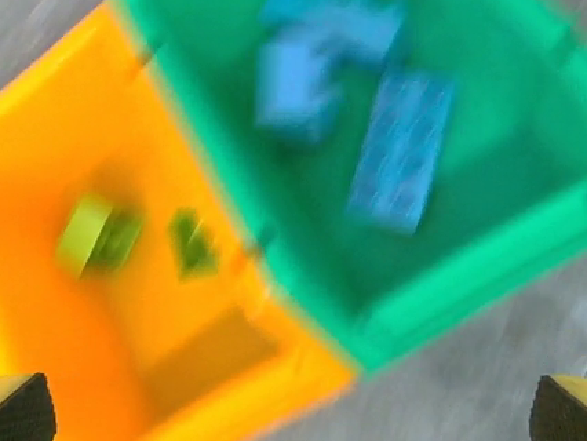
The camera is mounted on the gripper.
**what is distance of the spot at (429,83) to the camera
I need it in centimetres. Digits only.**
22.5

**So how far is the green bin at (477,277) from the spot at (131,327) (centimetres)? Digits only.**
17.9

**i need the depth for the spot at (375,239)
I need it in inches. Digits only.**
9.7

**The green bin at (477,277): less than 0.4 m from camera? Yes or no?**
yes

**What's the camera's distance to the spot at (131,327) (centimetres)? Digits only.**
28.5

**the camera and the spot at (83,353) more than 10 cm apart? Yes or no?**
yes

